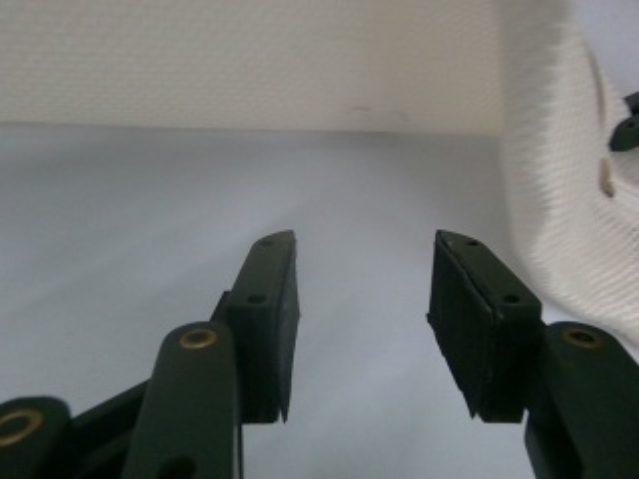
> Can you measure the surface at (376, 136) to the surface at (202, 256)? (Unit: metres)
The distance is about 0.113 metres.
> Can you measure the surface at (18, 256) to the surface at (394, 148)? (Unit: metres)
The distance is about 0.173 metres.
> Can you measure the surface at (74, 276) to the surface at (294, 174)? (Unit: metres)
The distance is about 0.099 metres.
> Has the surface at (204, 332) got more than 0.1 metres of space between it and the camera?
no
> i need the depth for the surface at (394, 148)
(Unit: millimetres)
It's about 229 millimetres away.
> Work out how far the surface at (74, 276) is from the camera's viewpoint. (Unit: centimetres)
The surface at (74, 276) sits about 15.3 centimetres away.
